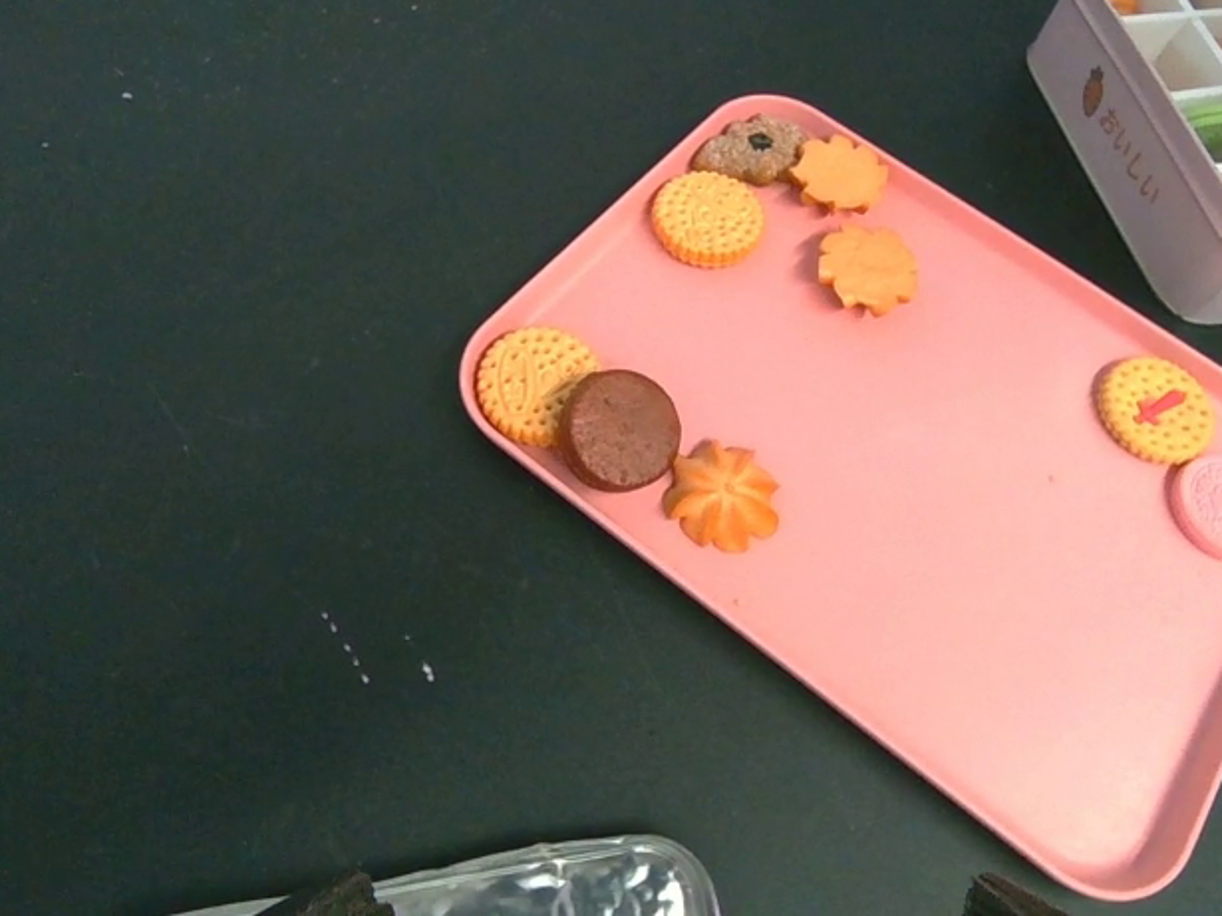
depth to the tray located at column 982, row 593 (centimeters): 32.0
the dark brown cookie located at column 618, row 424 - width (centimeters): 4.4
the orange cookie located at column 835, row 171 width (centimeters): 3.9
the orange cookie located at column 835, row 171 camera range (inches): 15.0
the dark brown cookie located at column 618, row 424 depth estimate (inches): 12.1
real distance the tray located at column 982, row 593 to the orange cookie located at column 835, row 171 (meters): 0.191
